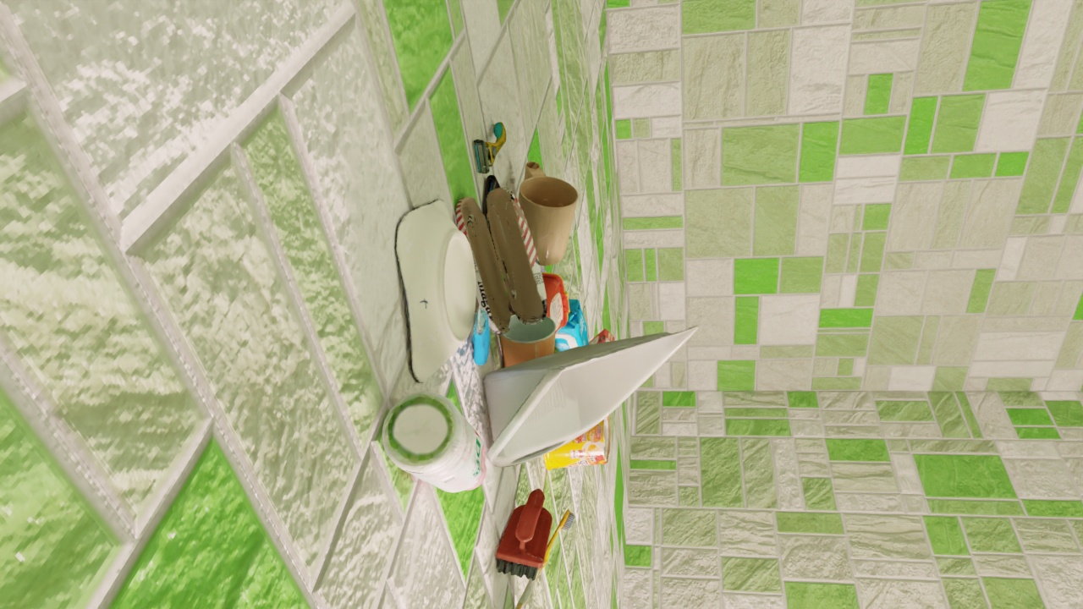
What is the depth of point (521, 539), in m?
1.039
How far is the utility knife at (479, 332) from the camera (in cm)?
84.5
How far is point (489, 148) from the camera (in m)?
0.986
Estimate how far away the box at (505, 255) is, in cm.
88.4
